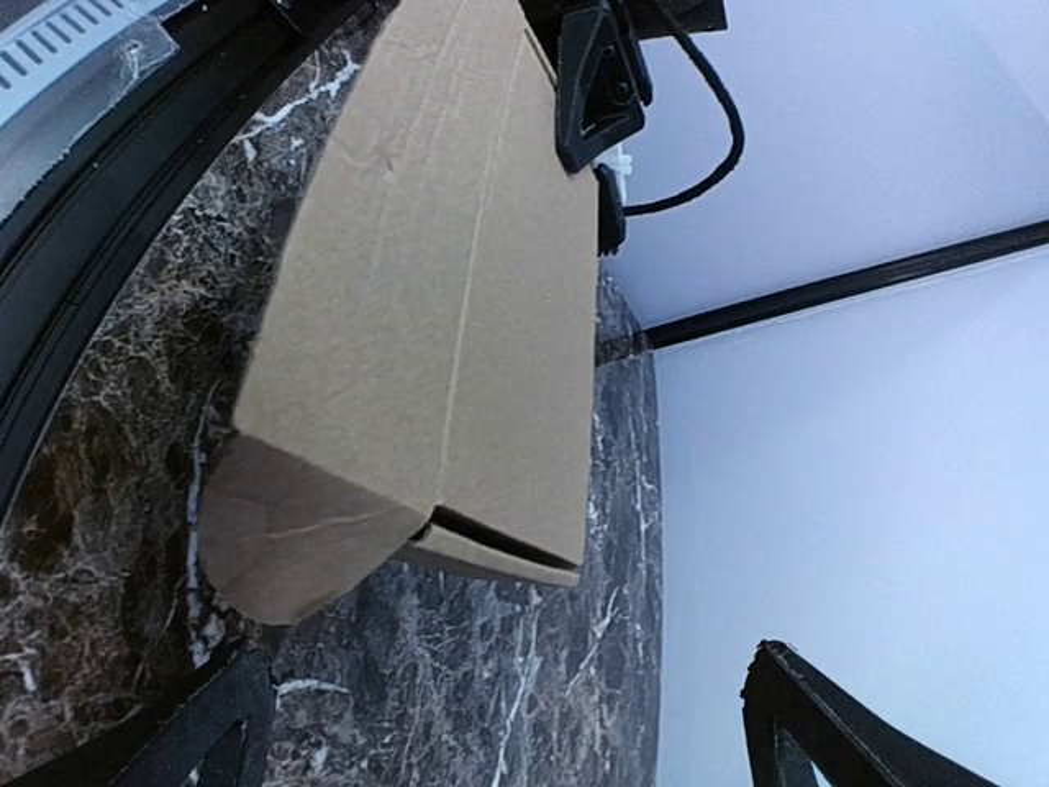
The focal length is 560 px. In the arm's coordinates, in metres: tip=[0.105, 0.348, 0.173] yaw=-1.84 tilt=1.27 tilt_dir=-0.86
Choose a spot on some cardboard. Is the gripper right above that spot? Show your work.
Cardboard: pixel (413, 413)
Where the gripper would land: (133, 632)
Gap right in the image: about -0.019 m, ignoring height (the point only appears right of the landing spot because of the viewpoint)
Gap up in the image: about 0.048 m
Image right, in the arm's axes = (cos(yaw), sin(yaw)) = (cos(-1.84), sin(-1.84)) = (-0.266, -0.964)
Image up, in the arm's axes = (-sin(yaw), cos(yaw)) = (0.964, -0.266)
Move = gap right * image right + gap up * image up = -0.019 * (-0.266, -0.964) + 0.048 * (0.964, -0.266) = (0.051, 0.006) m
Goal = tip + move = (0.105, 0.348) + (0.051, 0.006) = (0.156, 0.354) m
Length of the move = sqrt(0.051^2 + 0.006^2) = 0.051 m
Lined up (within 0.02 m)? 0.051 >= 0.02, so no
